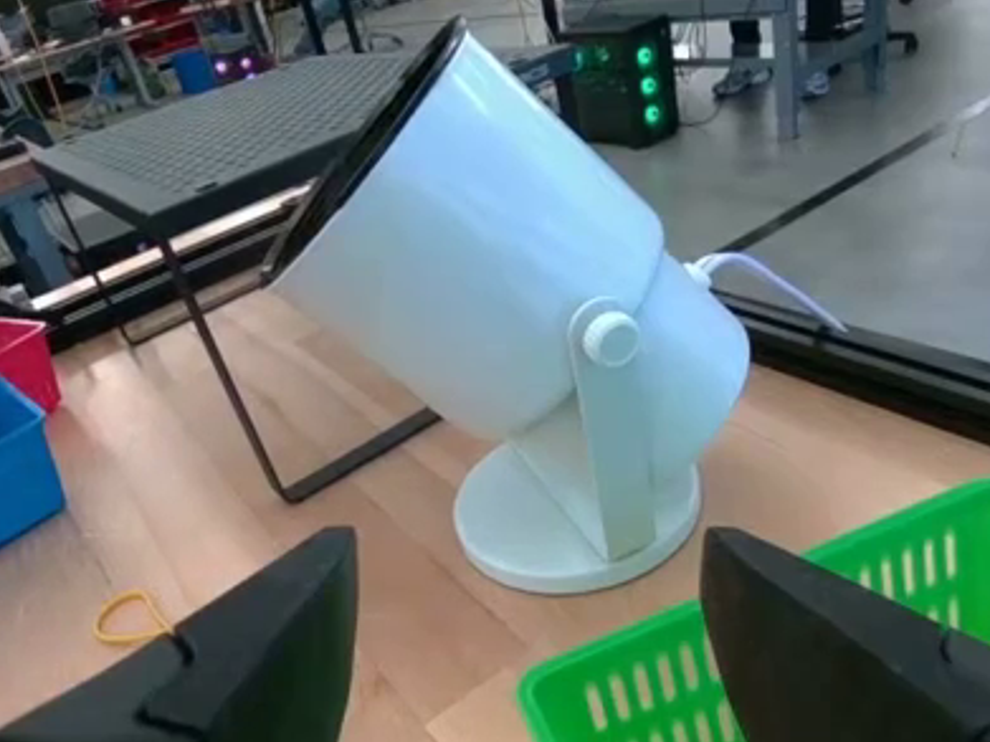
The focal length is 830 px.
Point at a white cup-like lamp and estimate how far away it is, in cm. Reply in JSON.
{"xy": [469, 254], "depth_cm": 23.5}
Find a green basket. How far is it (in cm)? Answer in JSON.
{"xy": [981, 555], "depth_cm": 23.5}
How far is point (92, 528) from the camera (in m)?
0.435
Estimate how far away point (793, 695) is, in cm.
8.4
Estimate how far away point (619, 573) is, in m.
0.307
